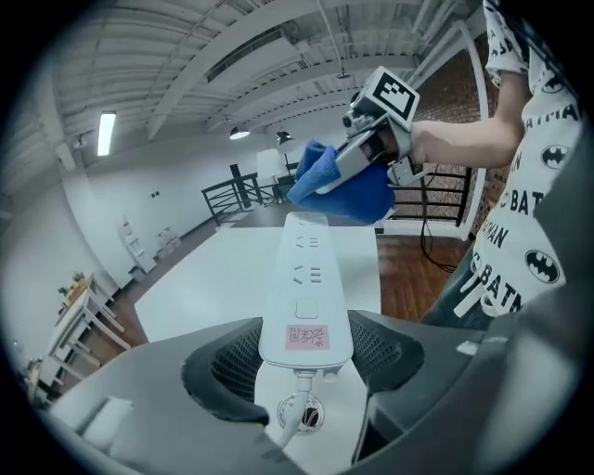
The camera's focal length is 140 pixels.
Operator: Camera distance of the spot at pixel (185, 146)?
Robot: about 263.5 centimetres
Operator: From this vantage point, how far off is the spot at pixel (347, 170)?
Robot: about 15.2 centimetres
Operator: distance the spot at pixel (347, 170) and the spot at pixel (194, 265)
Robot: about 62.9 centimetres
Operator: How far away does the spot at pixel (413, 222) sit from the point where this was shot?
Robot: about 146.7 centimetres
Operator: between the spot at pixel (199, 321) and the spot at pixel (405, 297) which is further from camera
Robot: the spot at pixel (405, 297)
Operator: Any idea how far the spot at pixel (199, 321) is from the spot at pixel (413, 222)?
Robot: about 209.1 centimetres
